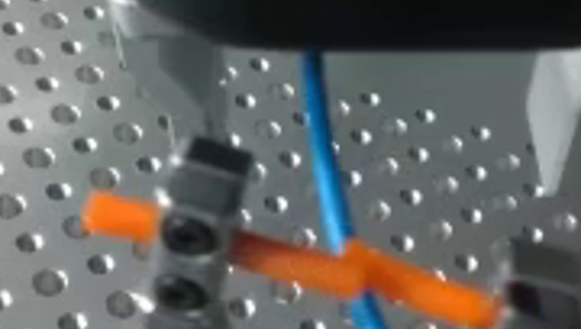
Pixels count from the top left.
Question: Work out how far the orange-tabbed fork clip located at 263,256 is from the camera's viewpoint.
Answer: It's roughly 7.5 cm from the lens.

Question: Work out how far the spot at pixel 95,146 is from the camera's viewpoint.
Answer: It's roughly 29.7 cm from the lens.

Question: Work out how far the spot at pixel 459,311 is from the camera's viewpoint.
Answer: It's roughly 7.6 cm from the lens.

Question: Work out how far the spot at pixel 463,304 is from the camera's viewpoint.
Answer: It's roughly 7.6 cm from the lens.

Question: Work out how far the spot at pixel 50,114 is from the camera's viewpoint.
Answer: It's roughly 30.1 cm from the lens.

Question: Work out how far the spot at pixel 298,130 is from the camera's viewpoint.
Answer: It's roughly 31.8 cm from the lens.

